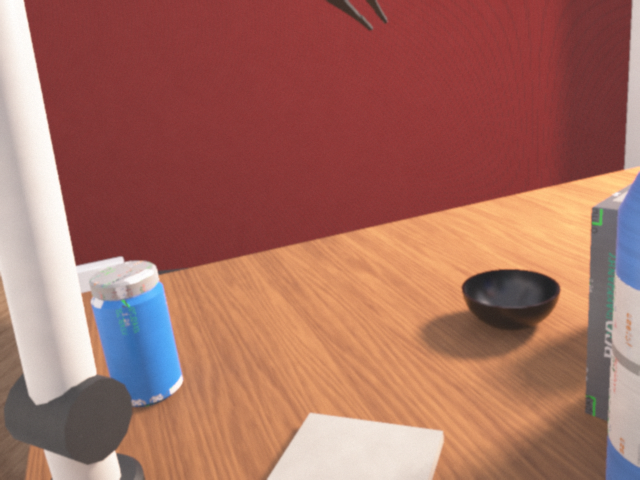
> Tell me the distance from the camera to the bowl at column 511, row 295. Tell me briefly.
Depth: 25.8 in.
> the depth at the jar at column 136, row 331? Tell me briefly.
Depth: 20.8 in.
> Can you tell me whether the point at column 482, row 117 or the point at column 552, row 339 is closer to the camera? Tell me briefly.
The point at column 552, row 339 is closer.
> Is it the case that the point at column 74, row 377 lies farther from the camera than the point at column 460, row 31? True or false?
False
